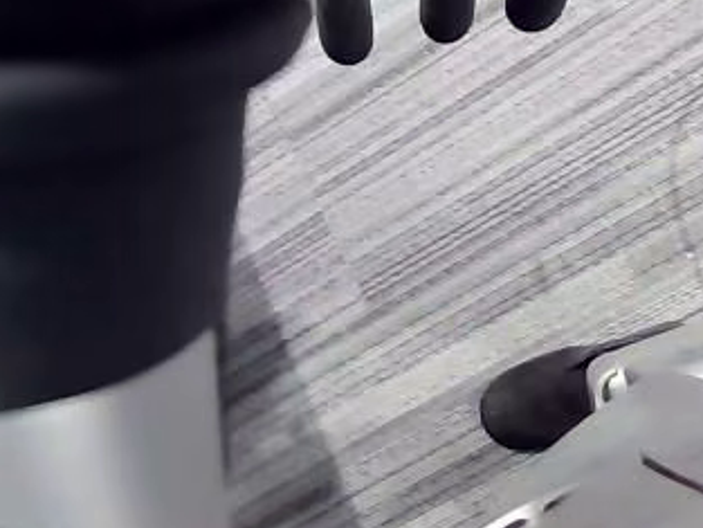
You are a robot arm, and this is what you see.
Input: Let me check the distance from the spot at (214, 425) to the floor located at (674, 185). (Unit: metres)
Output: roughly 0.584 m
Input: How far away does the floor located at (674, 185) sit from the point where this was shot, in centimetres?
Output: The camera is 57.8 cm from the floor located at (674, 185).
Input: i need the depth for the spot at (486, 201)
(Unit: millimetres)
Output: I'd say 646 mm.
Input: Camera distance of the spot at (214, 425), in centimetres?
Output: Roughly 8.2 cm from the viewpoint.
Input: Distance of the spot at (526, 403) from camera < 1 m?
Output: Yes
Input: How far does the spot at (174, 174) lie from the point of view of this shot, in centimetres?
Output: Looks like 5.9 cm.
